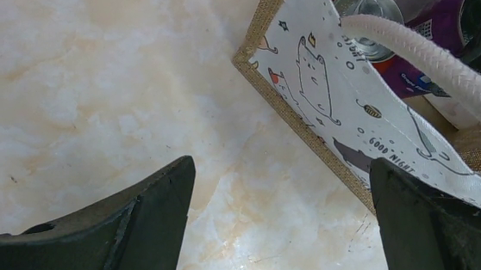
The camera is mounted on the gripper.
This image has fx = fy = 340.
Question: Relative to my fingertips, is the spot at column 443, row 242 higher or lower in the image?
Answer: lower

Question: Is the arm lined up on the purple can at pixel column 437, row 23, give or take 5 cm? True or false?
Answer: false

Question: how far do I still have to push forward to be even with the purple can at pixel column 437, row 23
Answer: 10.2 cm

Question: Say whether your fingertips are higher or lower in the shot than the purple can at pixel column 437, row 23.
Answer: lower

